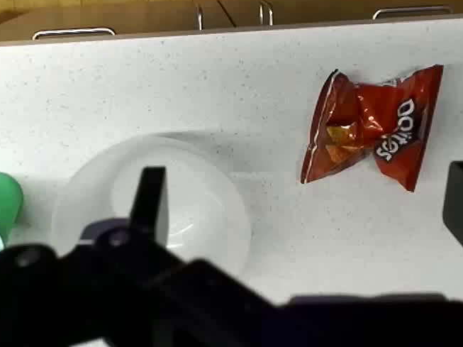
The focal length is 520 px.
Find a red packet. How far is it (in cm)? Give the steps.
Location: (373, 116)
Edge pixels: (314, 112), (427, 136)
Size in pixels = √((427 - 314)² + (136 - 112)²) = 116 px
Actual size ≈ 11.3 cm
Depth = focal length × actual size / size in pixels = 520 × 11.3 / 116 = 50.7 cm
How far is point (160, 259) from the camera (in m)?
0.107
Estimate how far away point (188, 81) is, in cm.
55.8
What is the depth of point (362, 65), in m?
0.561
